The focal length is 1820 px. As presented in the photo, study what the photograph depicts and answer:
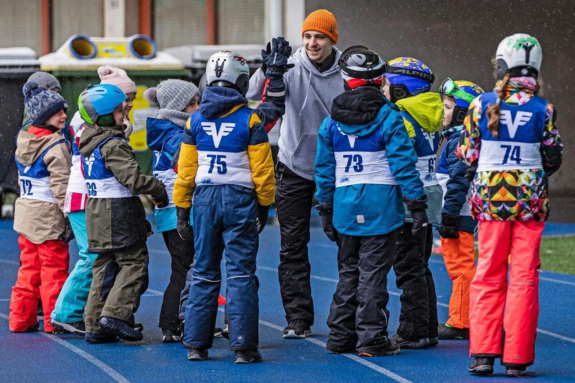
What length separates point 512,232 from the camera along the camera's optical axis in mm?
11117

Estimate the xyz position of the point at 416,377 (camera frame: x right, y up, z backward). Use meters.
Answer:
(0.79, -1.14, -11.15)

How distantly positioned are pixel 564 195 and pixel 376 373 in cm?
3473

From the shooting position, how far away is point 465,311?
13859mm

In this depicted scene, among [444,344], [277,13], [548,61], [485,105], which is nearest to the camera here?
[485,105]

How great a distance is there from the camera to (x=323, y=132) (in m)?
12.5

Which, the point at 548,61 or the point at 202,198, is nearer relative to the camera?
the point at 202,198

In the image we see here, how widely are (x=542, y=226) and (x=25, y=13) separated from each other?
41973 millimetres

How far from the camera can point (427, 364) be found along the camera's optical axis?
11898mm

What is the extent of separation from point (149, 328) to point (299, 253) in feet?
5.24

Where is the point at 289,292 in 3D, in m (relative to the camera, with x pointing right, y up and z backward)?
(0.02, -0.78, -13.96)

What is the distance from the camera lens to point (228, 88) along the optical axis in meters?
12.1

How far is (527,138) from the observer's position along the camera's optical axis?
1095cm

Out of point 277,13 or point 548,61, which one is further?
point 548,61

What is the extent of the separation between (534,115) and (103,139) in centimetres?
371

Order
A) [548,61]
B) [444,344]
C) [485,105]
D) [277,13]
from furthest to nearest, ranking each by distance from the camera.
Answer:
[548,61] → [277,13] → [444,344] → [485,105]

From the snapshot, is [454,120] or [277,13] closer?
[454,120]

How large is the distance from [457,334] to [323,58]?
91.9 inches

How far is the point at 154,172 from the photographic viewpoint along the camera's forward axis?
14.2 metres

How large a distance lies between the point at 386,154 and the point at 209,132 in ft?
3.92

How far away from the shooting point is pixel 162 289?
62.7ft

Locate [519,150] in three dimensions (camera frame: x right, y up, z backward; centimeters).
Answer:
(140, 25, -1099)

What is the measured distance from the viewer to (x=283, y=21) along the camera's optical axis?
46969 millimetres
